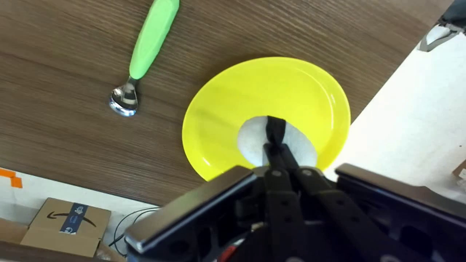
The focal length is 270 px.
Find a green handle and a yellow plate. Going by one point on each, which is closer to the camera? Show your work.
Green handle: pixel (165, 16), depth: about 22.8 cm
Yellow plate: pixel (280, 87), depth: about 28.1 cm
Depths: 22.8 < 28.1
Closer: green handle
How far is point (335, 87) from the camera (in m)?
0.270
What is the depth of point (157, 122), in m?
0.300
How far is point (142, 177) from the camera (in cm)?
34.3
